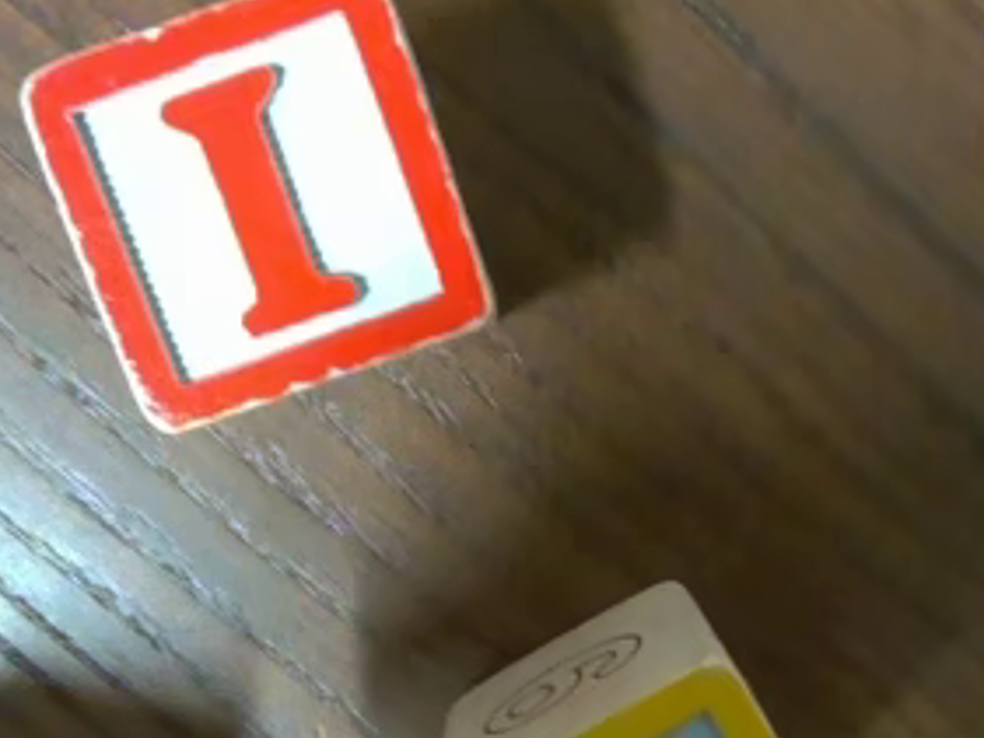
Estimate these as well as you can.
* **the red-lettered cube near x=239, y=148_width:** 3.0 centimetres
